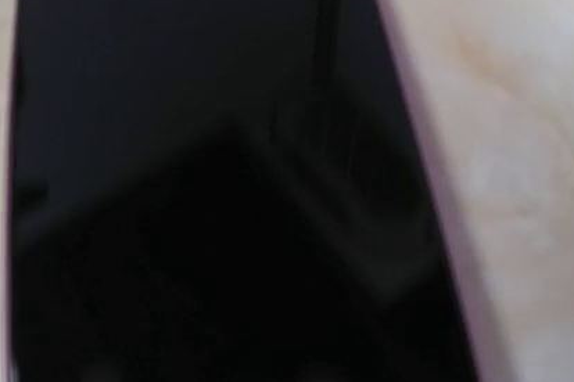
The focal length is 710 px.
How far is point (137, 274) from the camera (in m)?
0.11
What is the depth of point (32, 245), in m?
0.11
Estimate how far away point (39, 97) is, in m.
0.13
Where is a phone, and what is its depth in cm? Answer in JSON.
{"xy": [230, 260], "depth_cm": 11.4}
